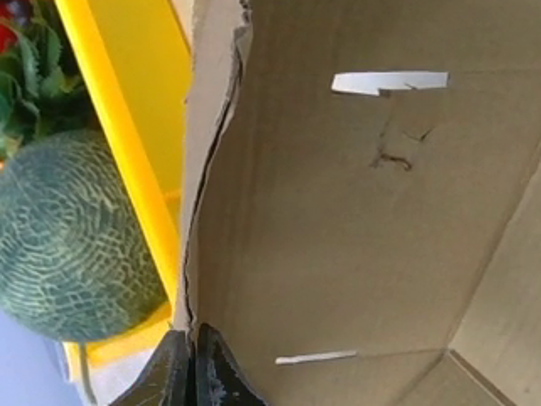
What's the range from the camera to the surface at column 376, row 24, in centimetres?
Close to 17.0 centimeters.
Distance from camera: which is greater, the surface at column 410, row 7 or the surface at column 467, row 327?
The surface at column 467, row 327, I'd say.
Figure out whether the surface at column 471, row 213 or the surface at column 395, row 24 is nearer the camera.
That would be the surface at column 395, row 24.
